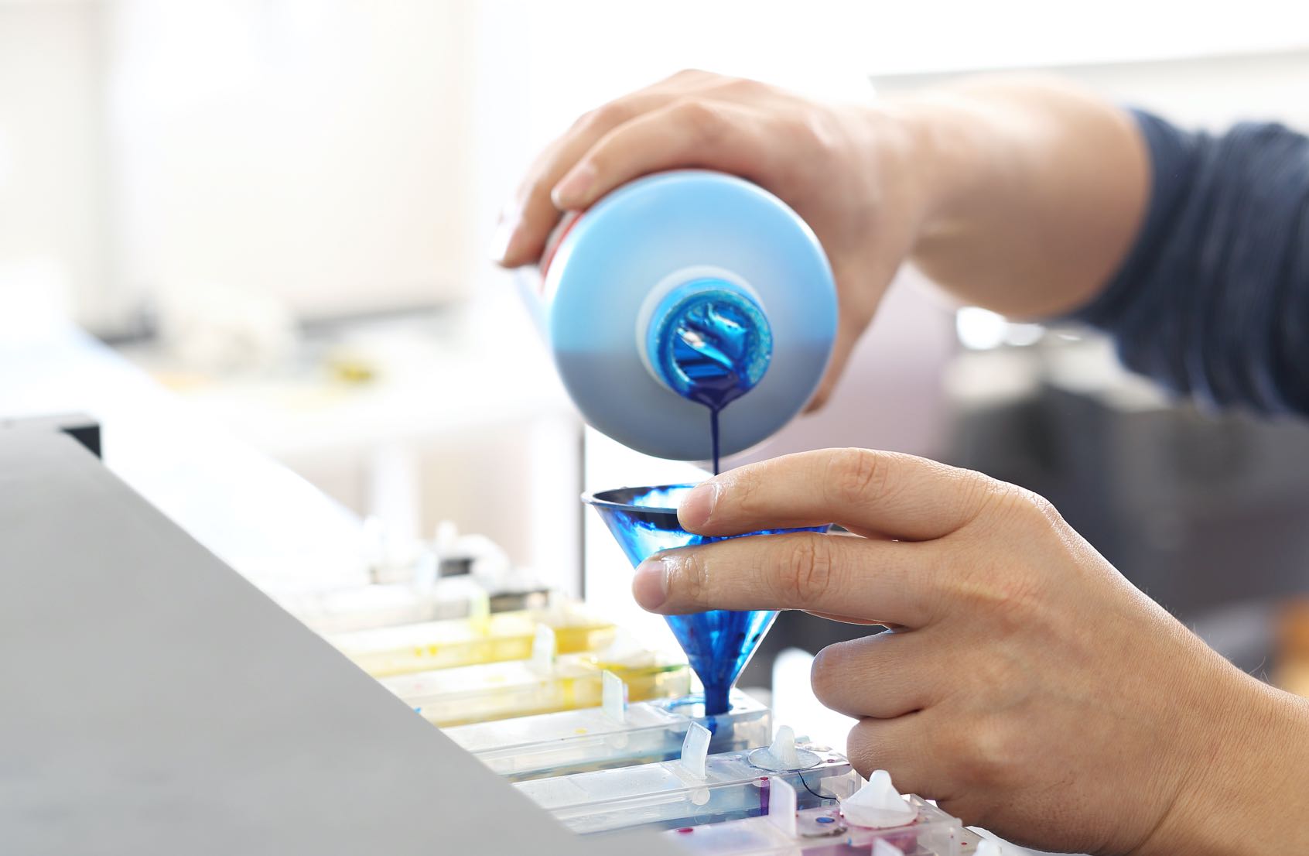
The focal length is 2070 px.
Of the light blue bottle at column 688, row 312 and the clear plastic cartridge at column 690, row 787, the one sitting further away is the light blue bottle.
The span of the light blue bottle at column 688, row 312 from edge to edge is 9 cm.
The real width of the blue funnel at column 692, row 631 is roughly 6 cm.
